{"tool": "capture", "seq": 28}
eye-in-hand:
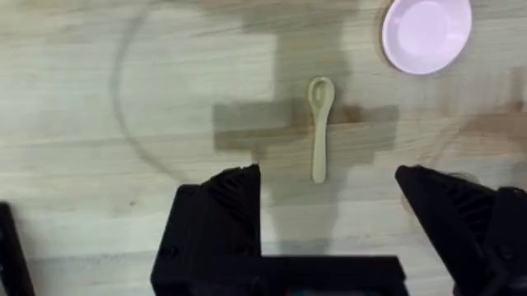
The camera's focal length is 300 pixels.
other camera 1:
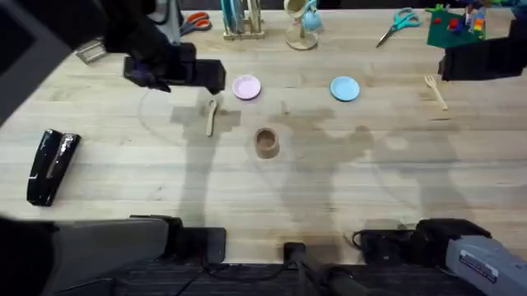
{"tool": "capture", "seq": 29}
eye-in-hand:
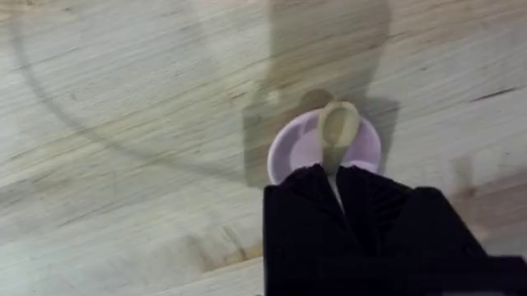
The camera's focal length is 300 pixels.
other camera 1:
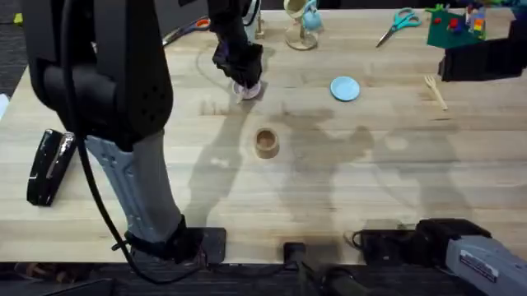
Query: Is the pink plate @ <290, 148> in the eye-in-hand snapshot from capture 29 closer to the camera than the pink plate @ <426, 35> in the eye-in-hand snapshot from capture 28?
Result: Yes
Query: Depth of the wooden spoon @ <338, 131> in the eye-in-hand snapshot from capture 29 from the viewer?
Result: 198 mm
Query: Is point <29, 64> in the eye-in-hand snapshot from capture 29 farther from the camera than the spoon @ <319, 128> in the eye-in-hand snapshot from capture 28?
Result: No
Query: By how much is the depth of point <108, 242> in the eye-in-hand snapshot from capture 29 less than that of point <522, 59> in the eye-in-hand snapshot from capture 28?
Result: 47 mm
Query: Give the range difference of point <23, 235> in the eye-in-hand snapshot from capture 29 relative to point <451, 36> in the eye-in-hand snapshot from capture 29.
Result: 49 mm
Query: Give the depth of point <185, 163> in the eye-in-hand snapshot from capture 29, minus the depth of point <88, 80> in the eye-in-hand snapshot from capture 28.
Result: -69 mm
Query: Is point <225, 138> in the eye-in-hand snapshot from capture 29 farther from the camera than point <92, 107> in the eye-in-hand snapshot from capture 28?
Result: No
